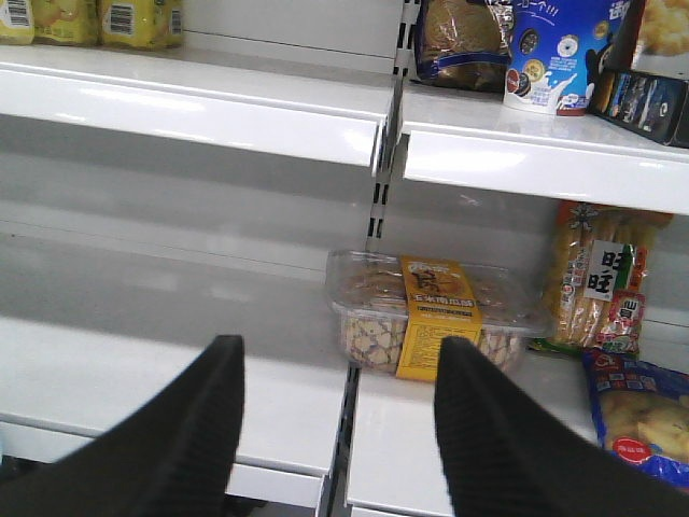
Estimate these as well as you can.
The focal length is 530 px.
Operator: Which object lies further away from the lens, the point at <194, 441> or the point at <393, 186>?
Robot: point at <393, 186>
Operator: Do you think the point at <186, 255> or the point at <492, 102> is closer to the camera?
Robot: point at <492, 102>
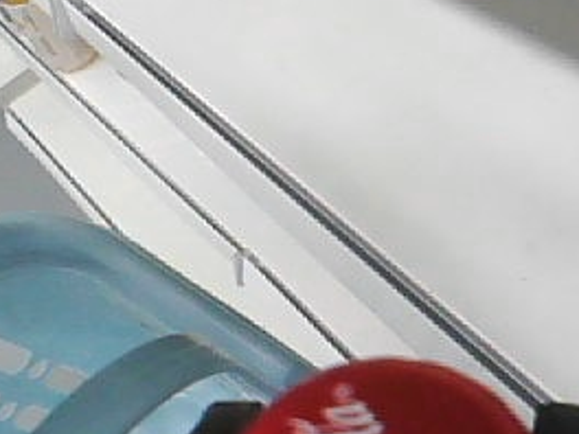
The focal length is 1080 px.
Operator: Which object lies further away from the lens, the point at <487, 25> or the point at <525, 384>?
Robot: point at <487, 25>
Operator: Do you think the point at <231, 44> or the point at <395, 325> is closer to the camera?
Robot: point at <395, 325>
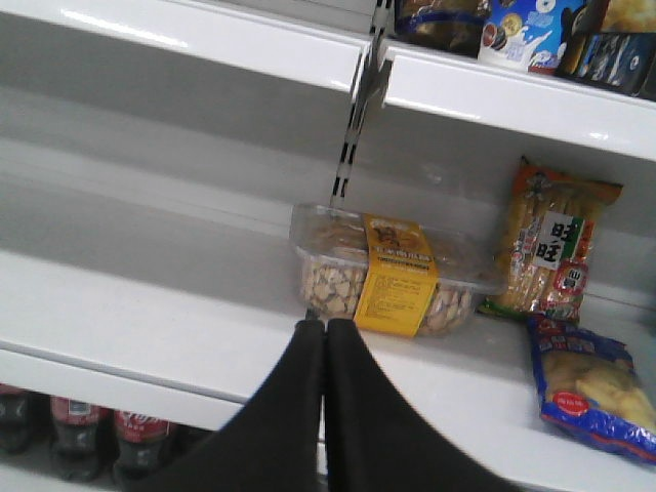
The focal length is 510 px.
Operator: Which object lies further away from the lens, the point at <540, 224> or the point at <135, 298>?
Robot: point at <540, 224>
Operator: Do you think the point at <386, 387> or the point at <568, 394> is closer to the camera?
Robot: point at <386, 387>
